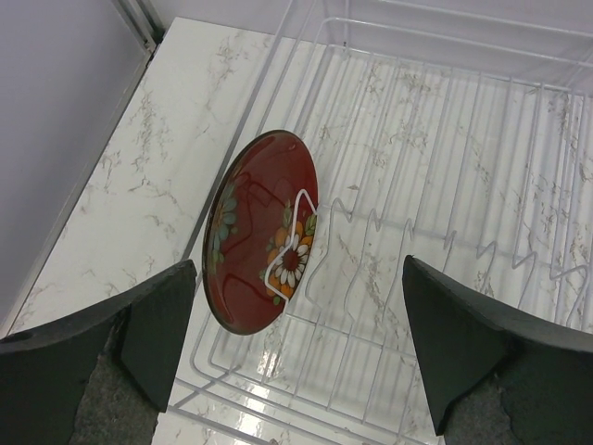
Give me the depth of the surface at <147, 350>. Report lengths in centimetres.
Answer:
That's 10.4 centimetres.
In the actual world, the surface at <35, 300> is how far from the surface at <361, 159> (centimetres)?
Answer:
Estimated: 37.1 centimetres.
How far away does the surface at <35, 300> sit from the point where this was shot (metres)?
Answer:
Roughly 0.372 metres from the viewpoint.
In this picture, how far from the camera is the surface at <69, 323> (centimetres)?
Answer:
About 8.5 centimetres from the camera.
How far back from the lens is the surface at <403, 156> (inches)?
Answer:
Estimated at 15.1 inches.
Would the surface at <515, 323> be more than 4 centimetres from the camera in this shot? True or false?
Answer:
true
